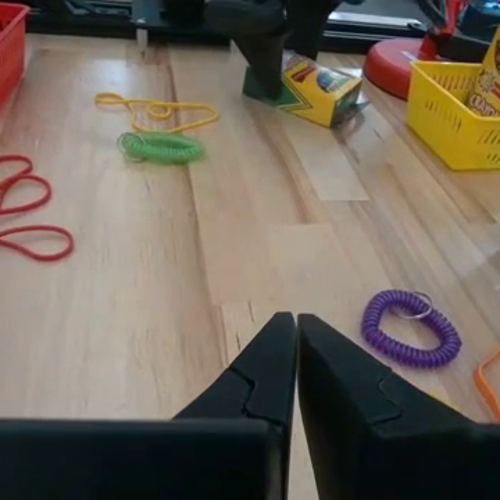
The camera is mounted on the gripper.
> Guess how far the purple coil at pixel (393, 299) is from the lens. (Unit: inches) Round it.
~10 inches.
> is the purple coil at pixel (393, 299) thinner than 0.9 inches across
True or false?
False.
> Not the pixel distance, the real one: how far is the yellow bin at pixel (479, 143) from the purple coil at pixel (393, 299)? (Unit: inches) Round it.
~8 inches.
